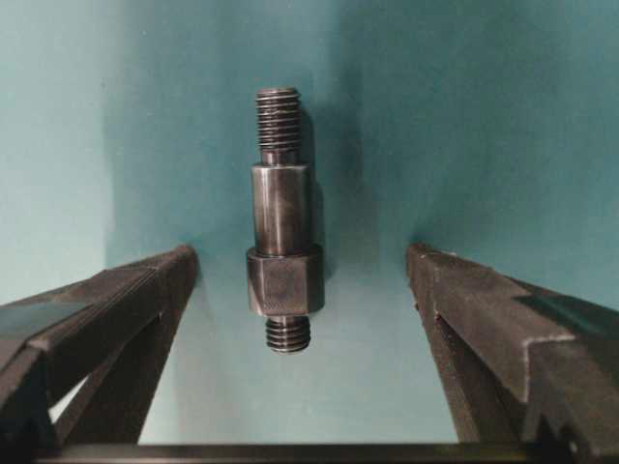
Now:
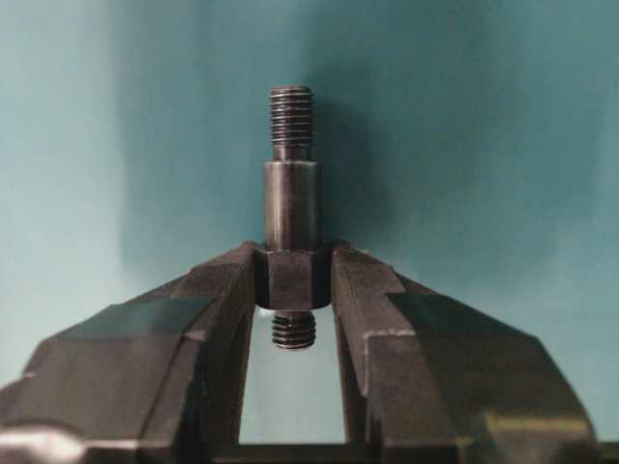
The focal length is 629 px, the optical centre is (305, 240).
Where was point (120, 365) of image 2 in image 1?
on the gripper
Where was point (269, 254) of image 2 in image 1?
[261, 261]
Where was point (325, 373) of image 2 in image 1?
[318, 381]
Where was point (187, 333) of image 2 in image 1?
on the gripper
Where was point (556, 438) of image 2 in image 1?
on the gripper
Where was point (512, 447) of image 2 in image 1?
on the gripper
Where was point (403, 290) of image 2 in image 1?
on the gripper
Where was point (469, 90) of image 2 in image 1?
[484, 79]
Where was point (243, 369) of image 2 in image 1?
on the gripper
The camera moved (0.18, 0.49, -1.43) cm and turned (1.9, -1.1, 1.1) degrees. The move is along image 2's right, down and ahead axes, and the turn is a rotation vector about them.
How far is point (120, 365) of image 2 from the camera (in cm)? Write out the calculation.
Match in image 1: it moves with the camera, so can't triangulate
Depth: about 8.2 cm
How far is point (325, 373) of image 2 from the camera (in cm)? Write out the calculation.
Match in image 1: (318, 381)
Lens distortion: small
With the camera's turn undone = (318, 381) rotated by (-1.9, 1.1, -1.1) degrees = (333, 403)
Parallax in y = 403 - 373 = 30 px
Pixels from centre = 403 - 240 = 163 px
Depth = (focal length * move down - pixels from centre * move ahead) / parallax = (629 * 0.49 - 163 * (-1.43)) / 30 = (308.21 - (-233.09)) / 30 = 541.3 / 30 = 18.0 cm
